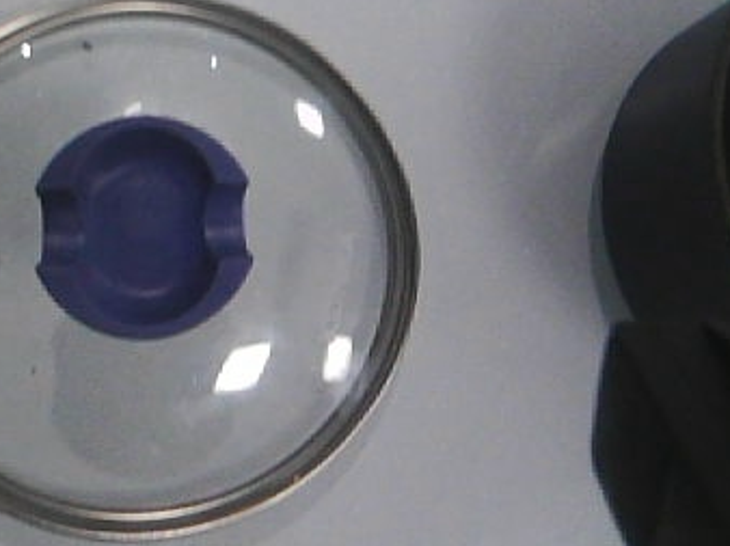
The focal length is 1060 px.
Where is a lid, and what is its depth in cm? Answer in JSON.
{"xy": [139, 206], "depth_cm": 29.1}
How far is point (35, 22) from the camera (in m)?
0.347
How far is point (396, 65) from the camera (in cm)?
36.3
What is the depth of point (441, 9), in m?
0.370
